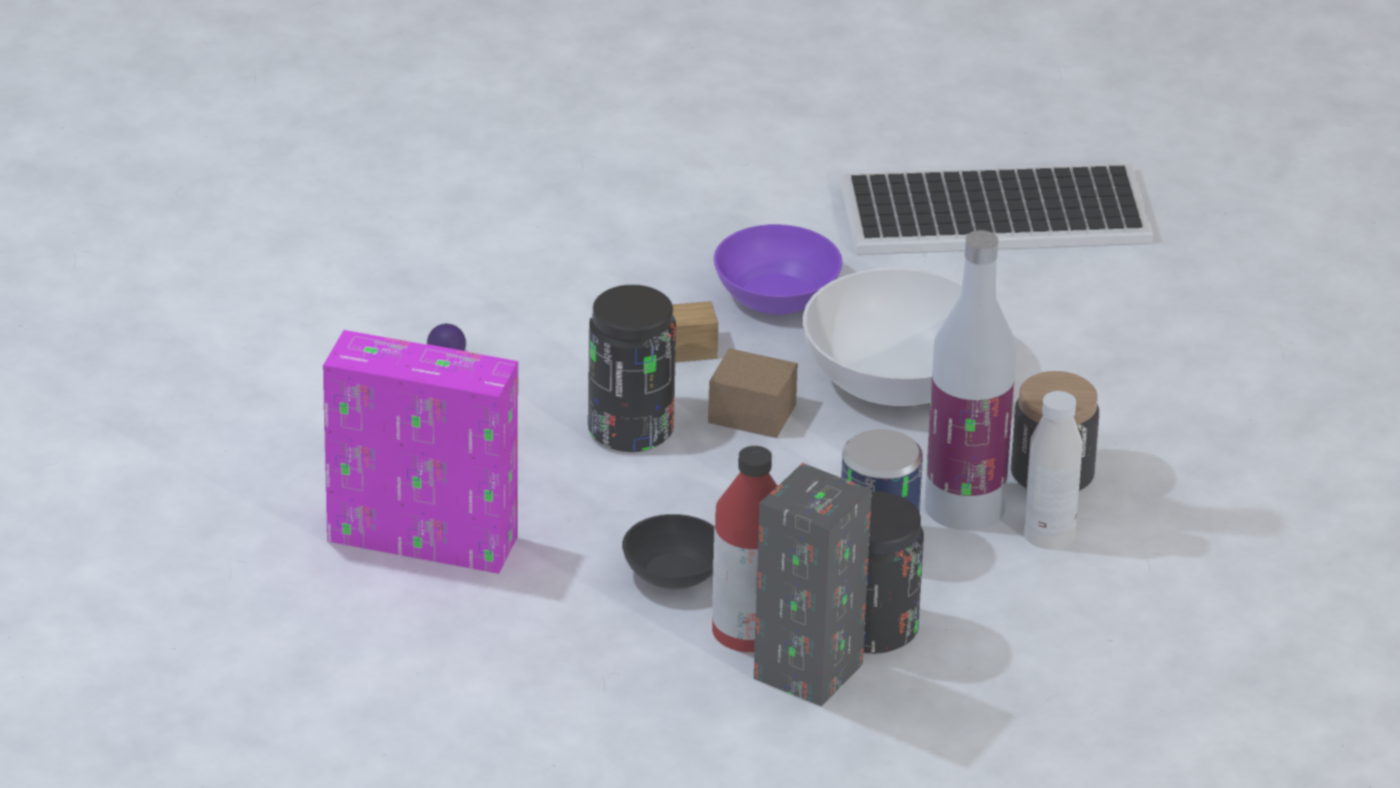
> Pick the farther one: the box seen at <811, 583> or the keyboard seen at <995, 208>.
The keyboard is the farther one.
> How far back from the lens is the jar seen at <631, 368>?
Depth: 16.2 feet.
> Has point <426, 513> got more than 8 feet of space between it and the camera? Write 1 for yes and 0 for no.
1
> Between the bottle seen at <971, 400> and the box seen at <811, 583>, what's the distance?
Roughly 1.0 feet.
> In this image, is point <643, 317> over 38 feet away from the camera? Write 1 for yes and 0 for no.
0
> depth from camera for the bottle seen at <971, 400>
Depth: 15.8 feet.
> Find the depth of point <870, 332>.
The camera is 16.9 feet from point <870, 332>.
